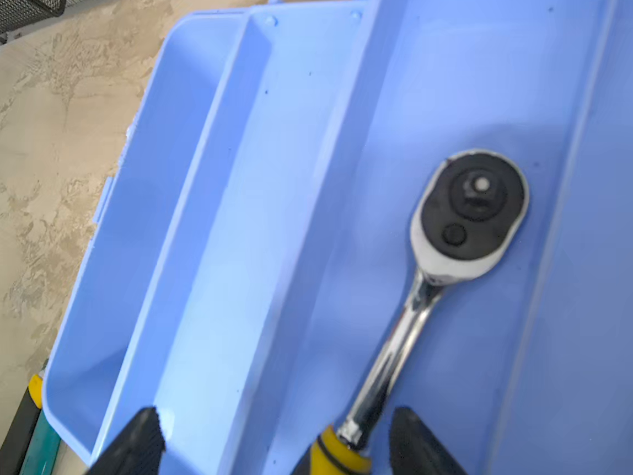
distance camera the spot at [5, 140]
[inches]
around 18.4 in
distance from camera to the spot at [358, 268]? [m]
around 0.123 m
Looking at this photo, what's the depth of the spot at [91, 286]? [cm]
around 24.1 cm
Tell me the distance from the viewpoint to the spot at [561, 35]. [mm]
around 116 mm
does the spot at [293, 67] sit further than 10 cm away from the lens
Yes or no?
yes
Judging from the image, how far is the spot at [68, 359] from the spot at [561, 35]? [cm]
around 29.8 cm
